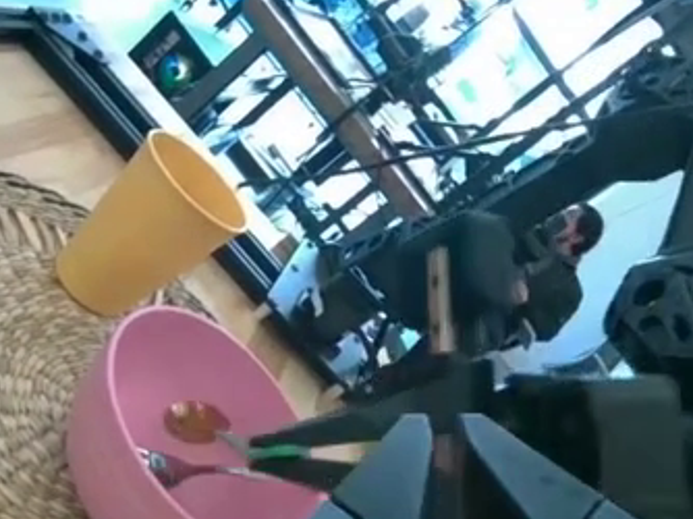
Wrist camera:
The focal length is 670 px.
1. longest dimension the cup at pixel (167, 214)
Around 5.0 inches.
2. What is the depth value of the cup at pixel (167, 214)?
Around 15.7 inches.
3. How wide does the hand have to open to take the cup at pixel (167, 214)?
Around 2.7 inches.
